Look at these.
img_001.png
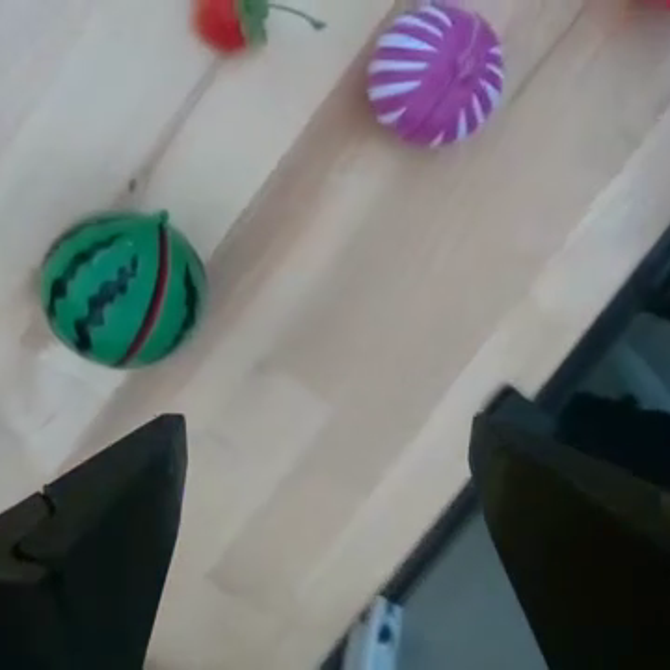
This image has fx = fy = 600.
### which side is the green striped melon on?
left

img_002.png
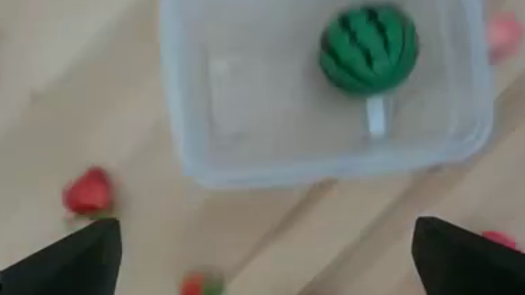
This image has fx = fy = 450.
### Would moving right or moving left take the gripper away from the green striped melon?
left

